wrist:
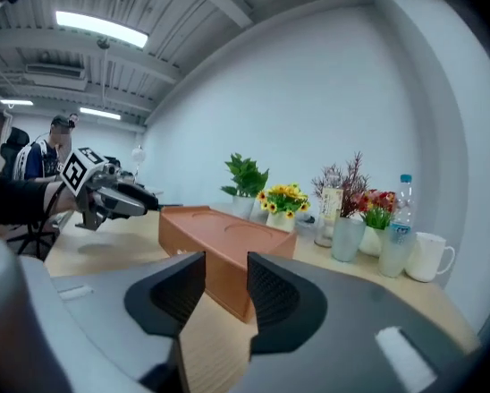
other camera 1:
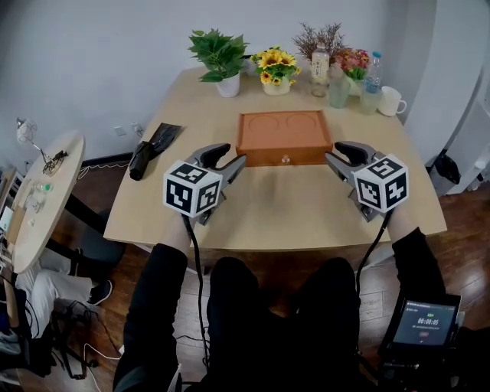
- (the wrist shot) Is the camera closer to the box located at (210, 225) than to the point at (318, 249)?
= yep
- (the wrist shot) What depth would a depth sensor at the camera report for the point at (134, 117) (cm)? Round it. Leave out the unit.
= 368
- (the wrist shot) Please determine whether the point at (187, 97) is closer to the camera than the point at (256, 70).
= nope
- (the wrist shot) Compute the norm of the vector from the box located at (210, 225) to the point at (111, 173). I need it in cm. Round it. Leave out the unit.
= 24
